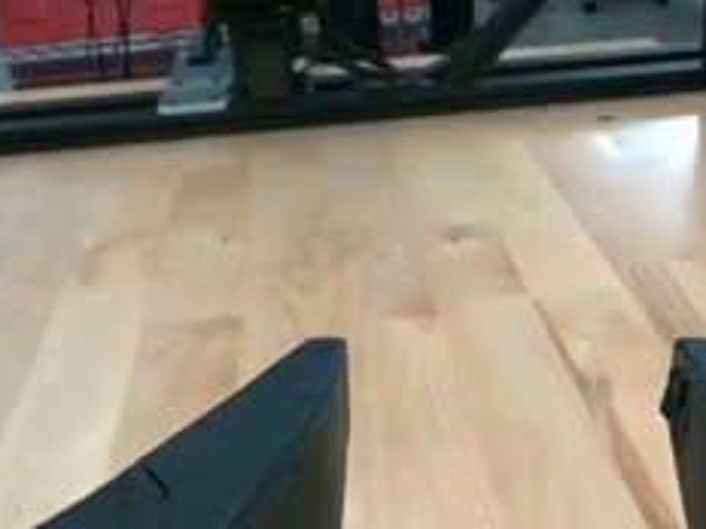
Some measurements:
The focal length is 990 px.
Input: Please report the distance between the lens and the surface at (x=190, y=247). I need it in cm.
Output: 56.6 cm
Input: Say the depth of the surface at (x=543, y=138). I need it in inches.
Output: 26.9 in
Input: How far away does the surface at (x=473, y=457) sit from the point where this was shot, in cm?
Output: 37.3 cm
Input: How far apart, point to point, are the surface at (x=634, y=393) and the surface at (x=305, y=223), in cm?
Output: 24.6 cm
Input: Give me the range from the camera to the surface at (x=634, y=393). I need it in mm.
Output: 398 mm
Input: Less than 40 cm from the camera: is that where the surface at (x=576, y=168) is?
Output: nope
